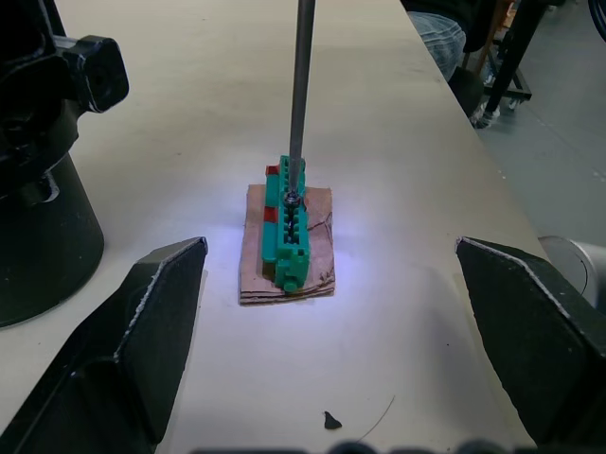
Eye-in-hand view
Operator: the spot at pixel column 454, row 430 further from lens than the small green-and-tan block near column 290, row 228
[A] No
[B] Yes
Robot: [A] No
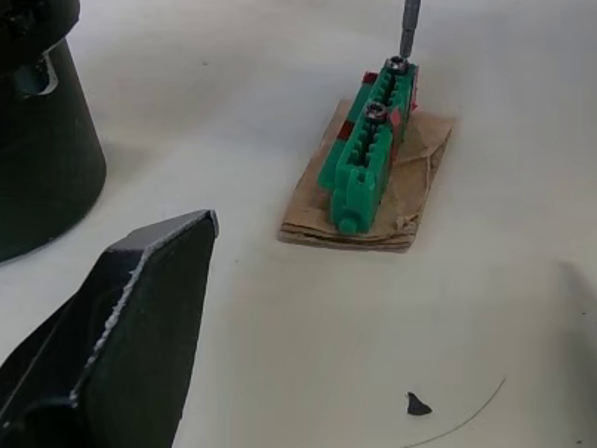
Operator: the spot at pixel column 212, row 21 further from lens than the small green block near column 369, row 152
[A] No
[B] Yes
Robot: [B] Yes
